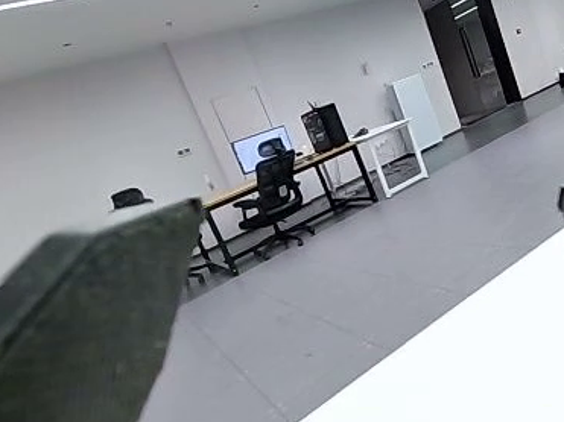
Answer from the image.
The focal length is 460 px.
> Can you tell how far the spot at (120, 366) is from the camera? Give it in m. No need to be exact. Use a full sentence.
From where the picture was taken, the spot at (120, 366) is about 0.07 metres away.
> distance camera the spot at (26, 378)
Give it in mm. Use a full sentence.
The spot at (26, 378) appears at a camera distance of 58 millimetres.
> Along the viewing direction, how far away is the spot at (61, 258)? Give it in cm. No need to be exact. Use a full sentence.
In camera coordinates, the spot at (61, 258) has a depth of 6 centimetres.
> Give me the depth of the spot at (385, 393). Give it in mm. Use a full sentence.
Relative to the camera, the spot at (385, 393) sits at a depth of 472 millimetres.
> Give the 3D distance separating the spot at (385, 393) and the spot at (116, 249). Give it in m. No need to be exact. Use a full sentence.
The spot at (385, 393) and the spot at (116, 249) sit about 0.46 metres from each other.
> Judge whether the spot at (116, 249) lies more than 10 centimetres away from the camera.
no
